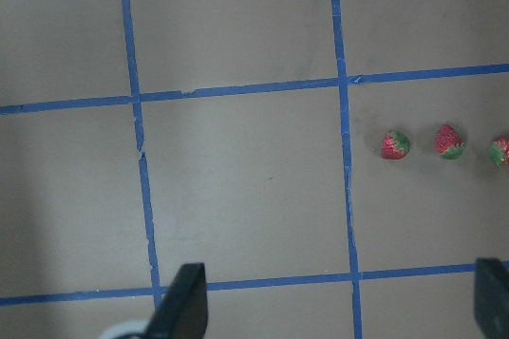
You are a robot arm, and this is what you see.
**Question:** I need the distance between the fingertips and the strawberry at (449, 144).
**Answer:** about 0.365 meters

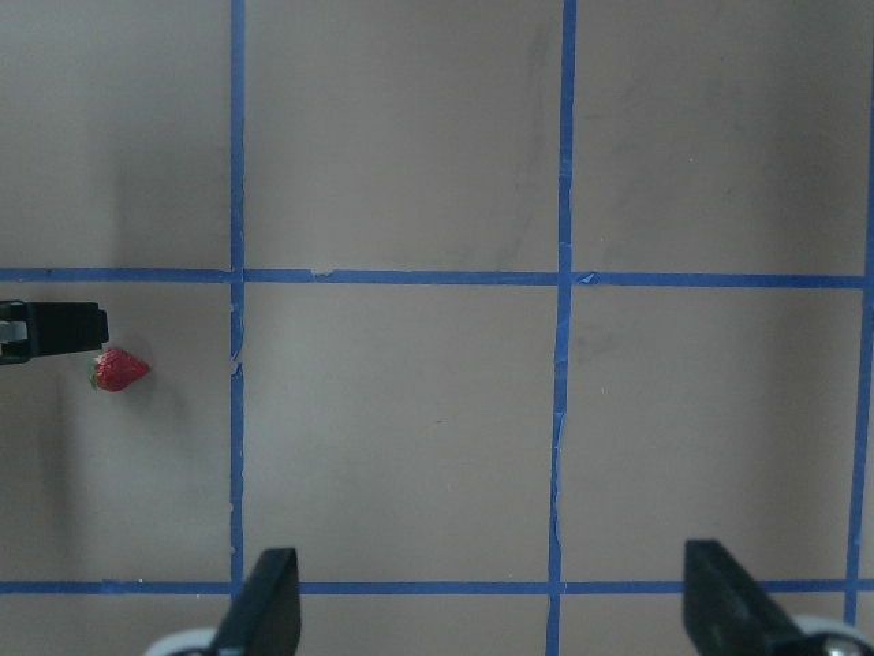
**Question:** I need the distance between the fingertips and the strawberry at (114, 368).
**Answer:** about 0.374 meters

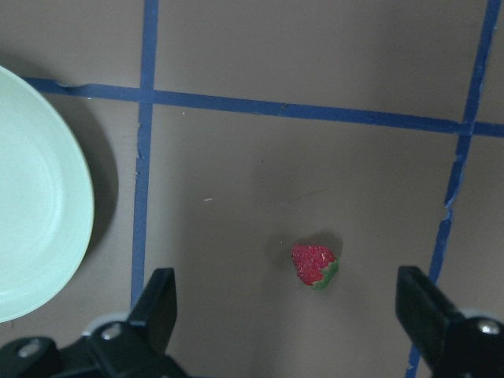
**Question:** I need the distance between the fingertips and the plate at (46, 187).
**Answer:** about 0.204 meters

